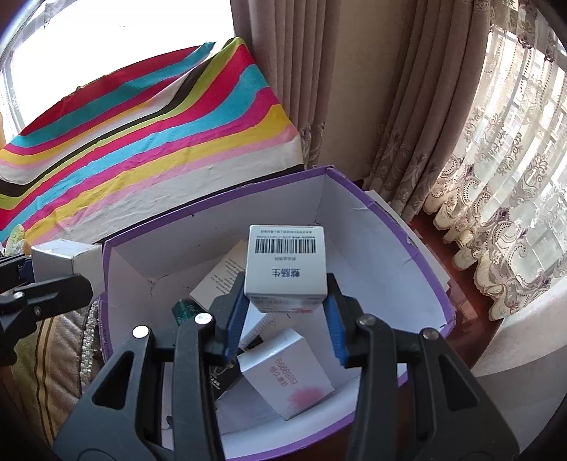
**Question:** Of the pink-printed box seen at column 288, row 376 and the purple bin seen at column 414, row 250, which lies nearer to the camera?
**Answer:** pink-printed box

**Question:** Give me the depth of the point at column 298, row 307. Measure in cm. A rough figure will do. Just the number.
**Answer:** 11

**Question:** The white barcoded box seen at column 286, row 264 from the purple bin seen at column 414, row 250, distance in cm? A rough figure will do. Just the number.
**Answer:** 16

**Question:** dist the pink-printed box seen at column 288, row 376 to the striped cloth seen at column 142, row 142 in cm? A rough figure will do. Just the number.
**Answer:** 43

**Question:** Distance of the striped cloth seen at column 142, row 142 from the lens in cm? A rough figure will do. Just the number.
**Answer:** 32

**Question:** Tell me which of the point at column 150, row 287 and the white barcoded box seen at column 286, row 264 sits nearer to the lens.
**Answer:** white barcoded box seen at column 286, row 264

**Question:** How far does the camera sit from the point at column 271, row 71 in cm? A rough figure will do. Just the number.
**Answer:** 39

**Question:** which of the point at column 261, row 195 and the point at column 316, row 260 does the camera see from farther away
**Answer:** point at column 261, row 195

